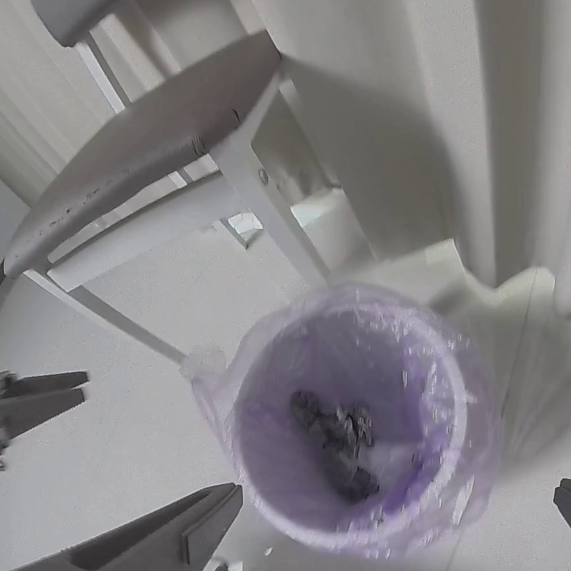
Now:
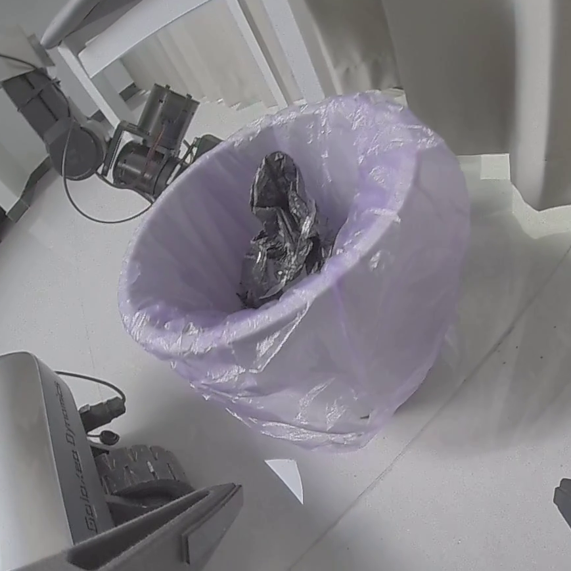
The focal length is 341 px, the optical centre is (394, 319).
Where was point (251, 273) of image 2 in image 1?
[319, 437]
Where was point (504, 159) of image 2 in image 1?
[448, 245]
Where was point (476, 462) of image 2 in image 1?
[522, 497]
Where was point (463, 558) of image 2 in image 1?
[539, 562]
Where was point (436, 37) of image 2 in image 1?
[378, 173]
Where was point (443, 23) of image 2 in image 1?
[383, 160]
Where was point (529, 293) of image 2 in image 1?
[511, 359]
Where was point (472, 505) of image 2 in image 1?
[530, 526]
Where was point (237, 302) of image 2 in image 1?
[313, 461]
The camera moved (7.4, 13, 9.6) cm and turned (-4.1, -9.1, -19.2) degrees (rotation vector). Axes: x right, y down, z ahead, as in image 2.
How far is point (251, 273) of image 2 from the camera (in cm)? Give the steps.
In image 1: (319, 437)
Lens distortion: too large to triangulate
Depth ~ 31.2 cm
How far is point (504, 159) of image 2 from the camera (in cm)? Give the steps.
In image 1: (448, 245)
Lens distortion: too large to triangulate
Depth ~ 52.9 cm
